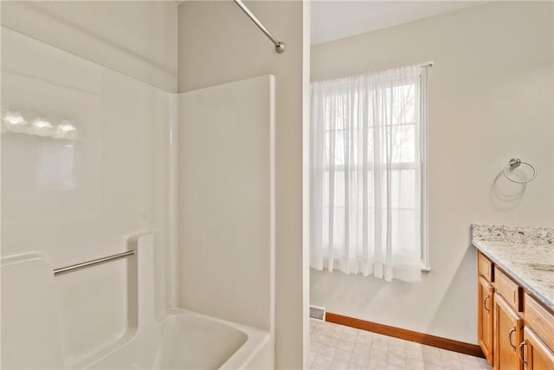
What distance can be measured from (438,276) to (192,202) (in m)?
2.05

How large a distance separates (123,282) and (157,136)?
820mm

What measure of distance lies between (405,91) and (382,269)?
154cm

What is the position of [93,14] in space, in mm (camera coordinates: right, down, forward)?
(-892, -827, 1265)

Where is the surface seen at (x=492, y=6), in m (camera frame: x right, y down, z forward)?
(1.66, -1.38, 2.02)

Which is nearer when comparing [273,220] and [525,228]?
[273,220]

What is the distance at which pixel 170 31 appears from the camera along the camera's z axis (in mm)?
1696

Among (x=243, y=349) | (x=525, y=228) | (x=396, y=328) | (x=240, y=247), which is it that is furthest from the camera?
(x=396, y=328)

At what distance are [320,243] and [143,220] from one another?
158cm

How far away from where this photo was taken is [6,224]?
0.96 meters

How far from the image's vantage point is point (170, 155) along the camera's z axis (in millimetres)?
1622

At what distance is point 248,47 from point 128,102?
714mm

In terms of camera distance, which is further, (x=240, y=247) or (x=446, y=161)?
(x=446, y=161)

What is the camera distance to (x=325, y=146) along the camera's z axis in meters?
2.47

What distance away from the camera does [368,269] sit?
2289 mm

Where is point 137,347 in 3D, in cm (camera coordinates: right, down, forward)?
(-71, 83, 132)

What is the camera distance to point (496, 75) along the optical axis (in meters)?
2.01

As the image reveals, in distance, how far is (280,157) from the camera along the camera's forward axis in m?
1.38

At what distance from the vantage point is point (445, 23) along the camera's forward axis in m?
2.14

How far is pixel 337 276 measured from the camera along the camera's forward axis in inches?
99.1

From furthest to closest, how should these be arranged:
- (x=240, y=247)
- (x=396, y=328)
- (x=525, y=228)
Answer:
(x=396, y=328), (x=525, y=228), (x=240, y=247)

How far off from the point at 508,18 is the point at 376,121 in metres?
1.18

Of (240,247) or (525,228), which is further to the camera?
(525,228)
